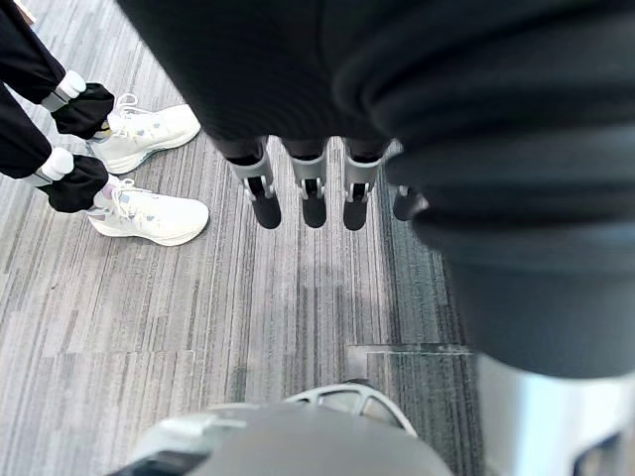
A straight line from the point at (193, 156) to the floor at (198, 328) would be 41.6 cm long.
As the crow flies, the point at (85, 422) to the point at (392, 109) is 76.7 cm.
The estimated distance from the point at (543, 423) to the point at (196, 238) is 67.5 cm.
The direct distance between the point at (147, 138) and the point at (118, 254) works out to 27.3 cm.
The estimated depth of the point at (543, 423) from the camera is 7.4 cm.
